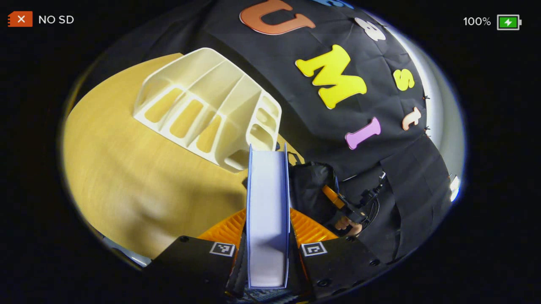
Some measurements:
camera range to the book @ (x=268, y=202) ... 113 millimeters
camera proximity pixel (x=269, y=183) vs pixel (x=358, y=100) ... Pixel (x=269, y=183)
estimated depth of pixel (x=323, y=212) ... 455 millimeters
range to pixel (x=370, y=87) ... 557 millimeters
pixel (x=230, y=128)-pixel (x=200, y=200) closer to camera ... Pixel (x=200, y=200)
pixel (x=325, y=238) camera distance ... 77 millimeters
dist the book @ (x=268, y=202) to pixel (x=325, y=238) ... 61 millimeters
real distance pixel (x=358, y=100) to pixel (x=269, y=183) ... 852 millimeters
